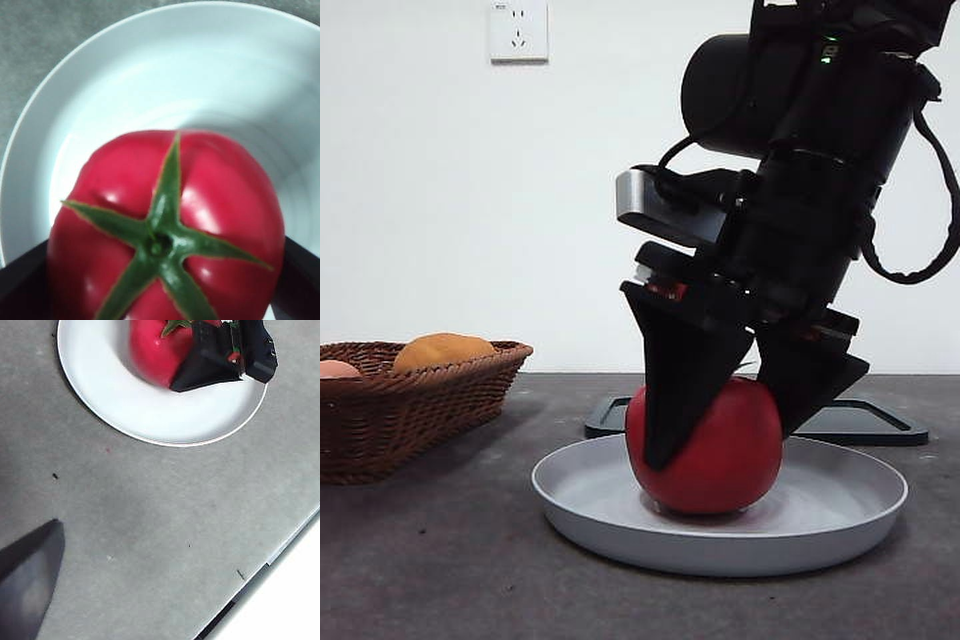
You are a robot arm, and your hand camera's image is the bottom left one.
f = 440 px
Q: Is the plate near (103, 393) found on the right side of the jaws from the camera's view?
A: no
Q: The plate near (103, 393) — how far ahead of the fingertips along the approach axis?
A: ~239 mm
